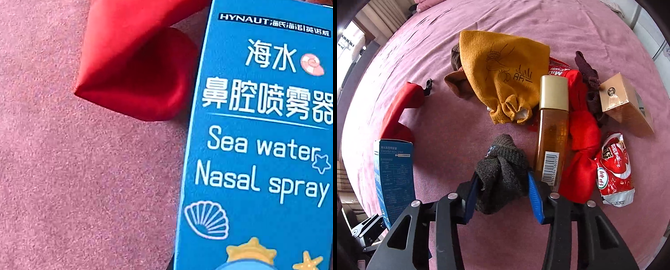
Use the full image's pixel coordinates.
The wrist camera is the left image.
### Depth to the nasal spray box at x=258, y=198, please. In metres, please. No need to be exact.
Depth: 0.07m.

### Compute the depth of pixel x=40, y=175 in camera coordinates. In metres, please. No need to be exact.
0.15m or so.

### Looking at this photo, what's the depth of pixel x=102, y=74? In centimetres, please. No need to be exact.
Estimated at 10cm.

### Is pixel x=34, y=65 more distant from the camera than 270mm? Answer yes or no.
No

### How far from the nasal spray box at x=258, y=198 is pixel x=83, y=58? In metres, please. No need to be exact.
About 0.09m.

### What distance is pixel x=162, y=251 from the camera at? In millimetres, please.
I'd say 135mm.

